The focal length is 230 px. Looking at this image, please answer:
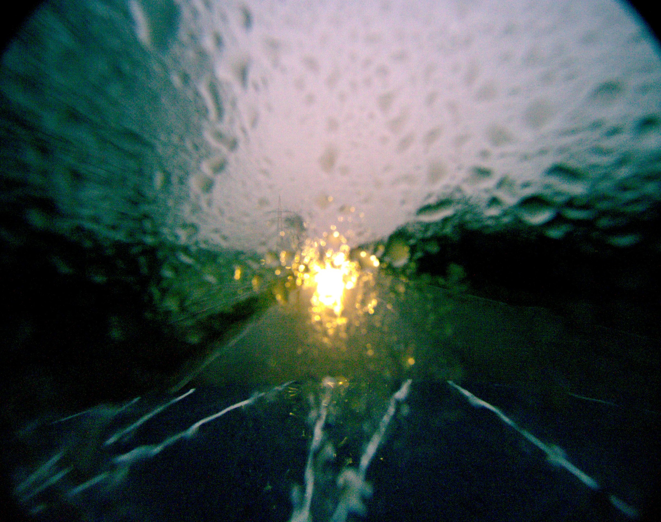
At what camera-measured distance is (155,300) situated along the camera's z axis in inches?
241

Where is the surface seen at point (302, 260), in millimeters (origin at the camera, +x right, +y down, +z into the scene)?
(-4336, -490, 33697)

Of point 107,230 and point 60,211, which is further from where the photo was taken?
point 107,230

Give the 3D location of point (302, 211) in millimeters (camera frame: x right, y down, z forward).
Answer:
(-4324, -7719, 34555)

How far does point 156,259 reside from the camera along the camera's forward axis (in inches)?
243

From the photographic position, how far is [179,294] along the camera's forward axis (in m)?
25.4

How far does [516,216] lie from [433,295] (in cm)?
783

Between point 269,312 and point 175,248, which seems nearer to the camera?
point 175,248

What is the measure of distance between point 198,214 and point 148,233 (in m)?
1.90

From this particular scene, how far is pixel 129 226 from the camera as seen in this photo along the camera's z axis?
598cm

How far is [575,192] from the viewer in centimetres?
962

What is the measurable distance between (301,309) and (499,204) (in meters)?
14.9

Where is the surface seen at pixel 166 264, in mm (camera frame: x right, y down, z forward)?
(-4560, 21, 6402)

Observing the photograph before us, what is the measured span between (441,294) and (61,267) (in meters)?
12.1

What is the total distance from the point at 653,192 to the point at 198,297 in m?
28.6

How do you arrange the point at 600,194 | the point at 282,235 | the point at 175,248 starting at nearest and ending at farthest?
1. the point at 175,248
2. the point at 600,194
3. the point at 282,235

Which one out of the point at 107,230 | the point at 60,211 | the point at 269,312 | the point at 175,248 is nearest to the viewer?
the point at 60,211

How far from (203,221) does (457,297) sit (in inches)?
414

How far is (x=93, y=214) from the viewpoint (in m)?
4.82

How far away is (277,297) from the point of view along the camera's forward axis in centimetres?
1149

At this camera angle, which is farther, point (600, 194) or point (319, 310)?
point (600, 194)

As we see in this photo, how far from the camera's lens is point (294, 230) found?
111ft

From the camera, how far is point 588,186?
9655mm
